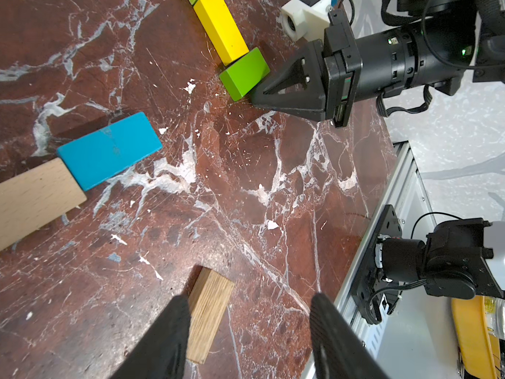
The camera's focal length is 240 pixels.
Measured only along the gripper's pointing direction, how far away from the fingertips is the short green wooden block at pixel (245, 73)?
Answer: Approximately 8.3in
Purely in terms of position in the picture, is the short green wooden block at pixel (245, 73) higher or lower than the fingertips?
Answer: Higher
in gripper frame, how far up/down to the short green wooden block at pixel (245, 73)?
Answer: 2.2in up
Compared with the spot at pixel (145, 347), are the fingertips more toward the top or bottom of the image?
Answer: Top
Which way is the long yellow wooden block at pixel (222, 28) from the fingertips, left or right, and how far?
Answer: 1.1in to the left
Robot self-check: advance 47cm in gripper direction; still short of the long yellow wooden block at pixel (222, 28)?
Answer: No
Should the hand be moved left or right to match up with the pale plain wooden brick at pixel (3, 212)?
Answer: Left
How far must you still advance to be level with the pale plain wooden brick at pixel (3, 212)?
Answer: Approximately 1.7in
